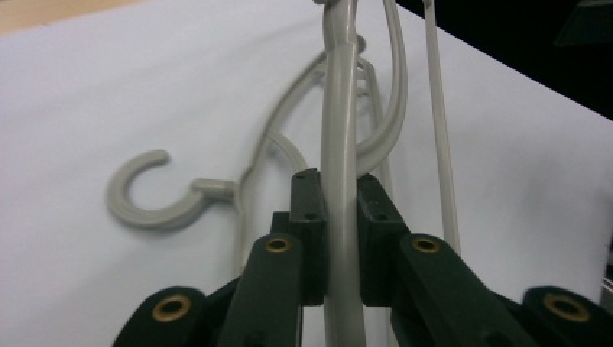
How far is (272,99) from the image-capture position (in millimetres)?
302

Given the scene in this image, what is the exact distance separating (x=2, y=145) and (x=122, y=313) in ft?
0.50

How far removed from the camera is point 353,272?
7.6 centimetres

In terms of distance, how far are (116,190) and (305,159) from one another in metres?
0.14

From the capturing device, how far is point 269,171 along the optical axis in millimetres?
250

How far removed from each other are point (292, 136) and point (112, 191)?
144 mm

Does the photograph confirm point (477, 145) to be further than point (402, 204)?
Yes

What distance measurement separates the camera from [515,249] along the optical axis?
25.0cm

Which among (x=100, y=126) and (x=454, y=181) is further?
(x=454, y=181)

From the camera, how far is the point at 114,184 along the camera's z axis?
21.4 cm

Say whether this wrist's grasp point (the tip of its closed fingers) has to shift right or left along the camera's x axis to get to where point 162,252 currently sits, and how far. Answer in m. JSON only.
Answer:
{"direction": "left", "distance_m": 0.100}

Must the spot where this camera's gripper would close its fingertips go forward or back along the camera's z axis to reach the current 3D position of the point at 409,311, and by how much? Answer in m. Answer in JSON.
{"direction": "back", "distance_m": 0.052}

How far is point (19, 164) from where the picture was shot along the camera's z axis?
0.21 metres

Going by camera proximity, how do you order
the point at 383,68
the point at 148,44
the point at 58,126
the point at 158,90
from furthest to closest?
the point at 383,68
the point at 148,44
the point at 158,90
the point at 58,126

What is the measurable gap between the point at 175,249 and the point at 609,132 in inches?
18.50

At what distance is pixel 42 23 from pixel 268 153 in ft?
0.92

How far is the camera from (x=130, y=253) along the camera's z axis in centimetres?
19.1

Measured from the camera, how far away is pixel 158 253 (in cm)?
19.5

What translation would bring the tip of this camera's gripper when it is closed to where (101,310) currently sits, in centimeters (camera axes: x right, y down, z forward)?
(-12.2, 6.7, 5.7)

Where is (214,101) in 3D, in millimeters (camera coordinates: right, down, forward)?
(-83, -65, 283)

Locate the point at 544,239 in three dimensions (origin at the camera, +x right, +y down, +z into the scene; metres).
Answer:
(0.200, 0.055, 0.261)

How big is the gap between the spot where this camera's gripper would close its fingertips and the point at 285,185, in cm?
13.4

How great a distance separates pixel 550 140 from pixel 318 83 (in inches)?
10.03

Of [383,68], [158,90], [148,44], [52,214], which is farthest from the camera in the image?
[383,68]

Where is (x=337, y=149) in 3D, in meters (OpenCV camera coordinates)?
(0.010, -0.008, 0.101)

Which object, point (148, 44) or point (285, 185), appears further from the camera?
point (148, 44)

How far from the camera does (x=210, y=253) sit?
0.20 m
